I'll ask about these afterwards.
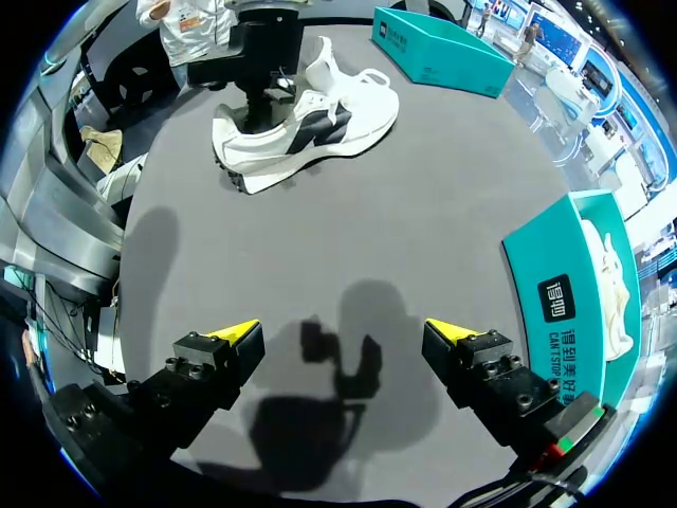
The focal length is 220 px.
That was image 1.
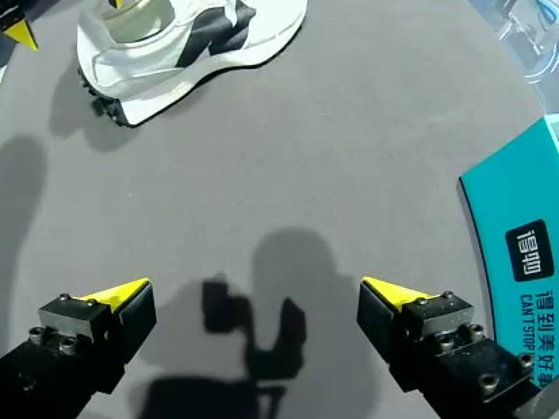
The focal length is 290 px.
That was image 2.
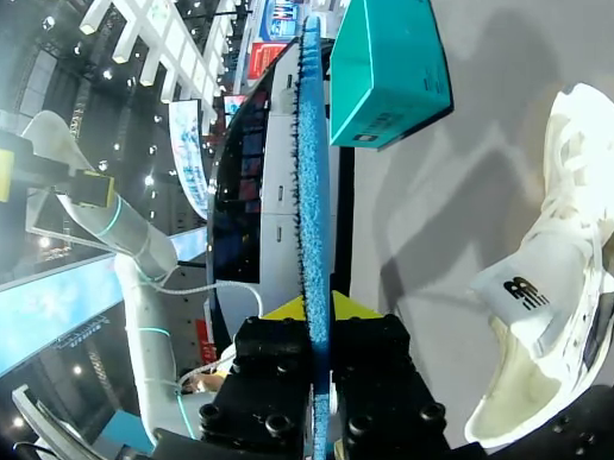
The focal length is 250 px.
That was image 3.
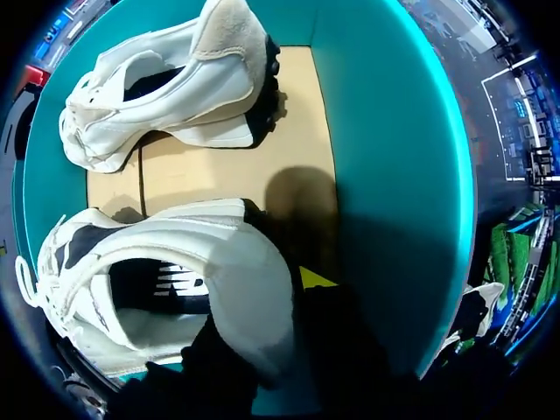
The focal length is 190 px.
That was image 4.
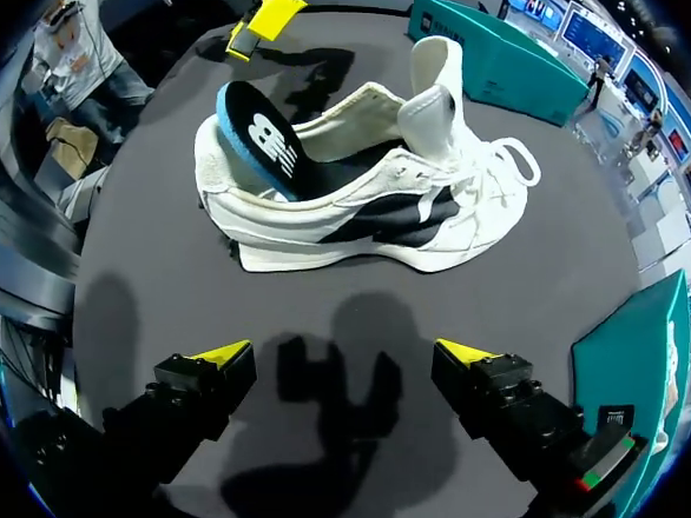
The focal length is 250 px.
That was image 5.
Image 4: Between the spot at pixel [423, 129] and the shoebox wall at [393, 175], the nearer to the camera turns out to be the spot at pixel [423, 129].
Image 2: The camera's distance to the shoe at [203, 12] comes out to 21.0 centimetres.
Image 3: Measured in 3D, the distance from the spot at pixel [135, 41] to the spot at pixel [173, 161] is 377.9 centimetres.
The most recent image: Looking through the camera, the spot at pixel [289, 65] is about 34.2 centimetres away.
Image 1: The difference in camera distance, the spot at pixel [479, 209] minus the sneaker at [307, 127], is 4.9 centimetres.
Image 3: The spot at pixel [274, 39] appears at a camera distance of 548.3 centimetres.
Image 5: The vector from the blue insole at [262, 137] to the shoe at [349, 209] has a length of 6.1 centimetres.
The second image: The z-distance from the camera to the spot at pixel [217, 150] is 26.6 centimetres.
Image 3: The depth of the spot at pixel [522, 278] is 7.9 centimetres.
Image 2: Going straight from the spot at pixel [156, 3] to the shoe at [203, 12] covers 4.8 centimetres.
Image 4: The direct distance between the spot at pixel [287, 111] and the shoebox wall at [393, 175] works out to 12.5 centimetres.
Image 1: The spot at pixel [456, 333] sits 8.7 centimetres from the camera.
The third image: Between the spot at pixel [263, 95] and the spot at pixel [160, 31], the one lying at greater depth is the spot at pixel [160, 31].
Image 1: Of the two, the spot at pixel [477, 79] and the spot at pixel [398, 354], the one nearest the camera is the spot at pixel [398, 354].
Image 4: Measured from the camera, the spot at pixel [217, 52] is 6.3 centimetres away.
